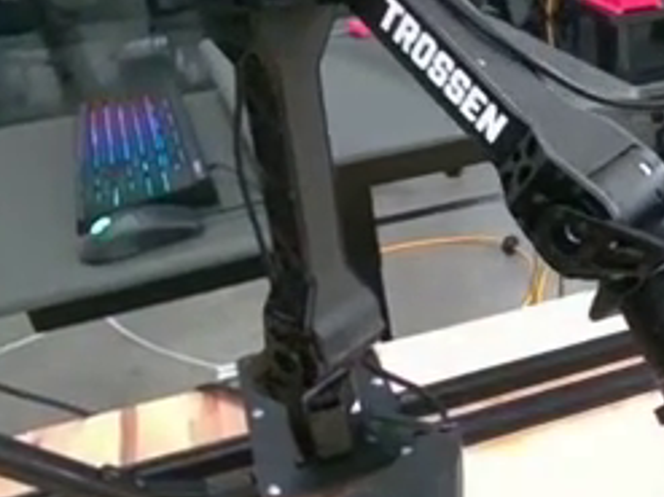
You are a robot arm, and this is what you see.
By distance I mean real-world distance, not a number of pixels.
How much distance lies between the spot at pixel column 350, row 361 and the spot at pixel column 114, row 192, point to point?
About 22.3 inches.
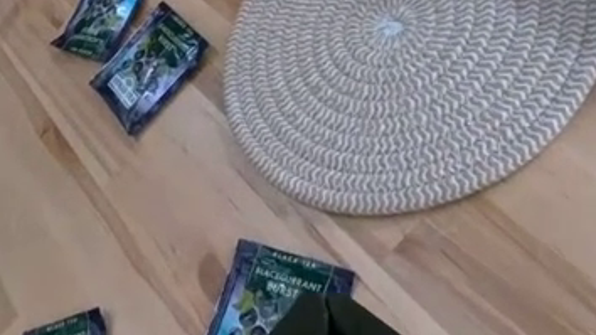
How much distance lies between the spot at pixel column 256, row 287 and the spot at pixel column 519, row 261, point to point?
About 4.7 inches.
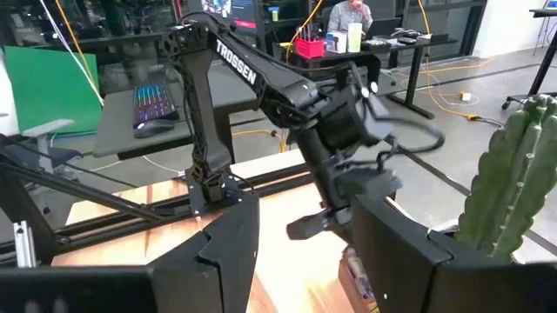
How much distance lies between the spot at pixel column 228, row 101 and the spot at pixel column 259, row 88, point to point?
About 19.7 inches.
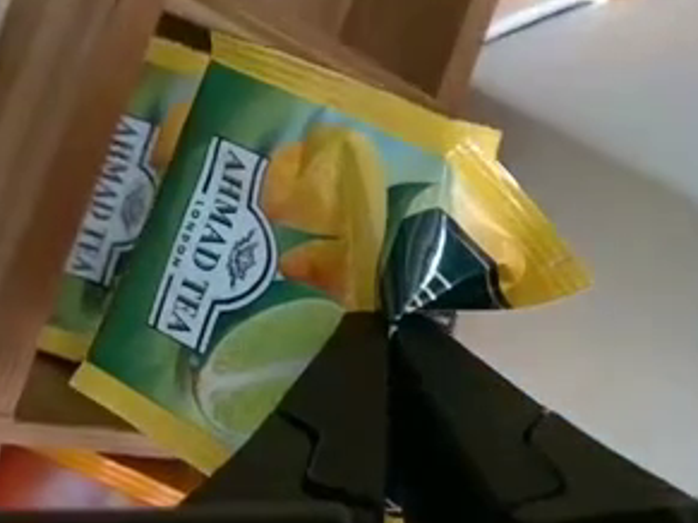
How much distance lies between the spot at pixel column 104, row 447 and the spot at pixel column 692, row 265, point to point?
About 4.0 inches.
